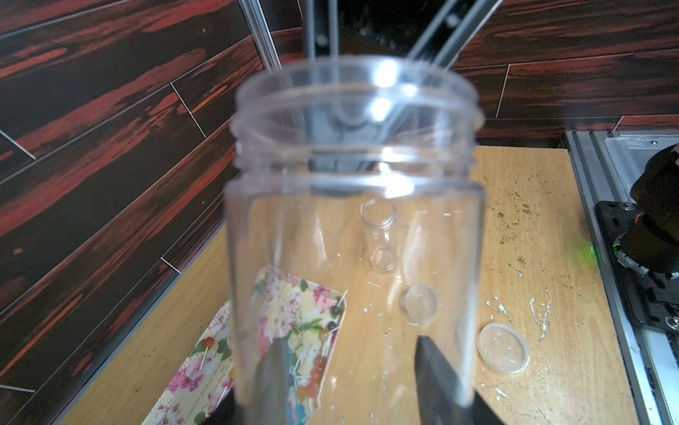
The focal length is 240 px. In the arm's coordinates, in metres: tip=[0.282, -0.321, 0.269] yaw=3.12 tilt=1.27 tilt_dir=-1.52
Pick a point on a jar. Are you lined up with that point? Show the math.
Jar: at (352, 221)
Going straight down, the gripper lands at: (348, 350)
Offset right in the picture: about 0.012 m
Offset up in the picture: about 0.023 m
Picture right, in the arm's axes = (cos(yaw), sin(yaw)) = (cos(3.12), sin(3.12)) = (-1.000, 0.022)
Picture up, in the arm's axes = (-sin(yaw), cos(yaw)) = (-0.022, -1.000)
Move = offset right * picture right + offset up * picture up = 0.012 * (-1.000, 0.022) + 0.023 * (-0.022, -1.000) = (-0.013, -0.023) m
Goal = tip + move = (0.282, -0.321) + (-0.013, -0.023) = (0.269, -0.344) m
Length of the move = sqrt((-0.013)^2 + (-0.023)^2) = 0.026 m
Lined up (within 0.02 m)? 0.026 >= 0.02, so no
